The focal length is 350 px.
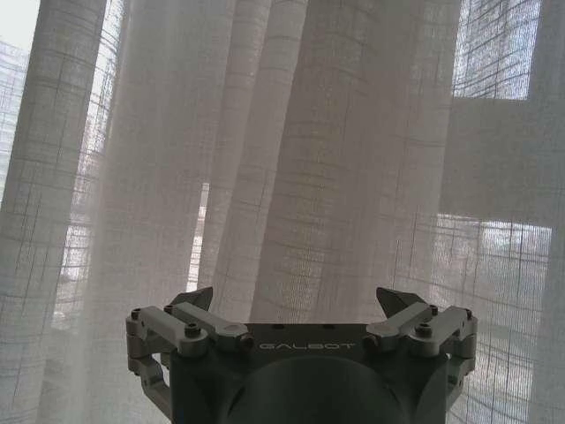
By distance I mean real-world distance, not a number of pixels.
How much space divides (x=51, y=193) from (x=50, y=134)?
0.045m

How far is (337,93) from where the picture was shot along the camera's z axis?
0.213 metres

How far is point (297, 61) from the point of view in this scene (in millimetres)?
216

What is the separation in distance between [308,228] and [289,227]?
0.012 m

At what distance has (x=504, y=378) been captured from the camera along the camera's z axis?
0.623 ft

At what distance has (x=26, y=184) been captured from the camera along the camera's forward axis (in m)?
0.252

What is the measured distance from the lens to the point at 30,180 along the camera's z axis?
25.3 cm

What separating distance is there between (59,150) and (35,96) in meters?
0.042

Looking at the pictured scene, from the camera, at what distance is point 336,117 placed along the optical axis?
21.2cm

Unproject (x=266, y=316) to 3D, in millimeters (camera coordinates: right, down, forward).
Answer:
(-7, 59, 200)

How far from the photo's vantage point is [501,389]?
7.44 inches

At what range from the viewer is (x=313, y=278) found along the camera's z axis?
20.3cm

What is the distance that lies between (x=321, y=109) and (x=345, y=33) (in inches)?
1.94

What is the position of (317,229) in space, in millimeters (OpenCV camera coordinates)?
(23, 8, 206)

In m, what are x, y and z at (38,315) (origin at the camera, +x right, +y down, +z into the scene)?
(-0.177, 0.074, 0.253)

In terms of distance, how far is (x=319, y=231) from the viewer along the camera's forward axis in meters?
0.206
